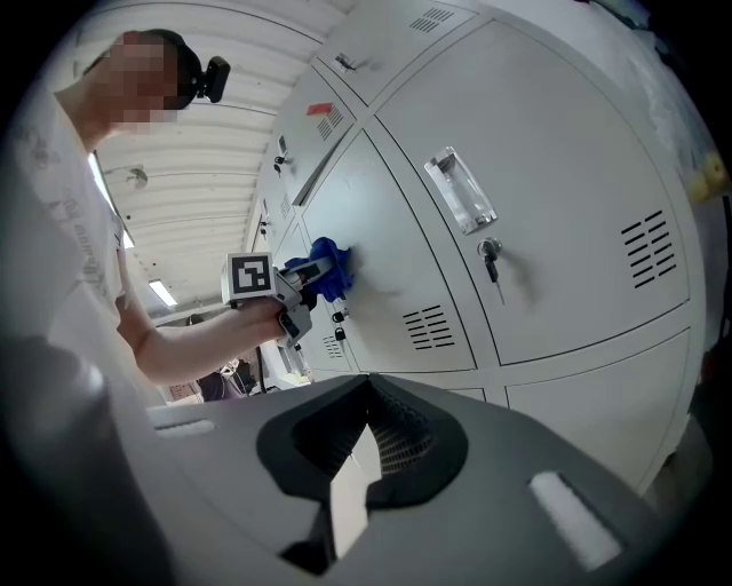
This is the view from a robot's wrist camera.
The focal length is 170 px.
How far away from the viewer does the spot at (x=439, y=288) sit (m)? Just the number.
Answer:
0.212
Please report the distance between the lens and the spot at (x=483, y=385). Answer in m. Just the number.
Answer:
0.189
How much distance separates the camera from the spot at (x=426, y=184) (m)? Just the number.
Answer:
0.193
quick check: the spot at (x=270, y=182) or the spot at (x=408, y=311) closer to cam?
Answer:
spot at (x=408, y=311)
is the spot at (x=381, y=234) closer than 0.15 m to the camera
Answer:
No.
